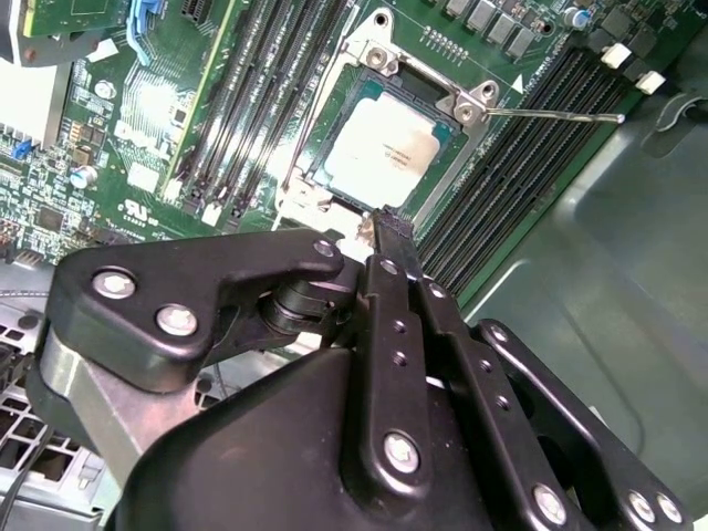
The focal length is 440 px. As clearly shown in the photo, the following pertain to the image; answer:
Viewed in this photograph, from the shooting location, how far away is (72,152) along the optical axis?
20.6cm

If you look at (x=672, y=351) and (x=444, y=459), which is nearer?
(x=444, y=459)

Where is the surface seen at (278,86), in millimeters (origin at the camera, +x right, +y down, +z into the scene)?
(-32, -76, 190)

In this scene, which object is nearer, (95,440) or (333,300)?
(95,440)

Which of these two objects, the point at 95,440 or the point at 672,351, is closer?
the point at 95,440

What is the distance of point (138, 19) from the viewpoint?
165mm

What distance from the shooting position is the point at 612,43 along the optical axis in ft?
0.585

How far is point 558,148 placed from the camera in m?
0.207

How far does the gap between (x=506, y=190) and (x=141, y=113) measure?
17.6 centimetres

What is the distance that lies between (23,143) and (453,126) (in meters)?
0.197

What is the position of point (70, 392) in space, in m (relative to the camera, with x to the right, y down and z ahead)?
(-0.048, 0.022, 0.074)

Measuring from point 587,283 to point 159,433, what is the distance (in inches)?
6.95

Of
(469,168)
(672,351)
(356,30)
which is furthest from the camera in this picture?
(469,168)

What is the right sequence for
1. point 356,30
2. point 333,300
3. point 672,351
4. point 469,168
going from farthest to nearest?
1. point 469,168
2. point 356,30
3. point 672,351
4. point 333,300

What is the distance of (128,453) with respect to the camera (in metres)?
0.064

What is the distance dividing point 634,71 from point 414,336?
0.512ft

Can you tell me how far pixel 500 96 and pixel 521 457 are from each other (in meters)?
0.166

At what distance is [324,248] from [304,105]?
0.102 m

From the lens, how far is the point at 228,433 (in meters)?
0.063

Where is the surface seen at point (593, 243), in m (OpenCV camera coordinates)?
(0.107, -0.008, 0.194)

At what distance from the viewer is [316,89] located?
0.191 m

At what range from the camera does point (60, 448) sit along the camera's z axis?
228mm

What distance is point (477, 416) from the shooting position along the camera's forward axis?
84mm
